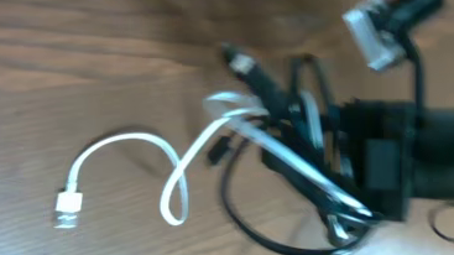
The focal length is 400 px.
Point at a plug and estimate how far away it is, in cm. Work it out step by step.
Position in the image: (69, 198)
Endpoints: (67, 228), (69, 192)
Apparent span = √((69 − 67)² + (228 − 192)²) = 36 px
True span ≈ 2.8 cm
Distance from the camera = focal length × true span ÷ apparent span = 400 × 2.8 ÷ 36 = 31.1 cm
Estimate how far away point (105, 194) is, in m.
0.33
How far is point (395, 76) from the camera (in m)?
0.59
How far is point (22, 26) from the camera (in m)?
0.28
